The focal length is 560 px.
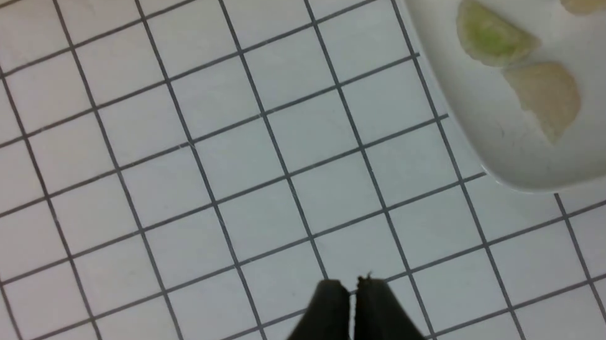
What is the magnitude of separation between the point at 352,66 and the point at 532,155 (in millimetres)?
115

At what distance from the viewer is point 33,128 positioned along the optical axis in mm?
354

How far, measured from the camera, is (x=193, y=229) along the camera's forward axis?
0.341m

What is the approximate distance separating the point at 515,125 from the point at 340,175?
4.08 inches

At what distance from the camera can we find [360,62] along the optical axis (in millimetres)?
329

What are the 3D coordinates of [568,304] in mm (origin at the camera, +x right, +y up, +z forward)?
(153, -78, 314)

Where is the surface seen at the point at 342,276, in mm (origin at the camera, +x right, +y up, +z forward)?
(23, -63, 330)

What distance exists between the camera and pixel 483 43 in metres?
0.307

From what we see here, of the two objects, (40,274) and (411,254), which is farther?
(40,274)

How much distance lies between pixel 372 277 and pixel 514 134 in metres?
0.116

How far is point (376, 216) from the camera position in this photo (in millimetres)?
328

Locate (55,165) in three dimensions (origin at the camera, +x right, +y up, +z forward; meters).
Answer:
(-0.149, 0.003, 0.352)

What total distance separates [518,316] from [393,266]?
0.078m

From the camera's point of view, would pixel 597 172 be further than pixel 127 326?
No

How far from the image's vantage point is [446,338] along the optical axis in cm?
32.2

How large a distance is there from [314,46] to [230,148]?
78 mm

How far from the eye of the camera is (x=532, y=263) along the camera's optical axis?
31.7 centimetres

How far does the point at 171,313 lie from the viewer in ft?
1.122

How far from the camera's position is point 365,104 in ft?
1.079

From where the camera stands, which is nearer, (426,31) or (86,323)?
(426,31)

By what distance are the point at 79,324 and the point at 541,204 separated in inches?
11.19
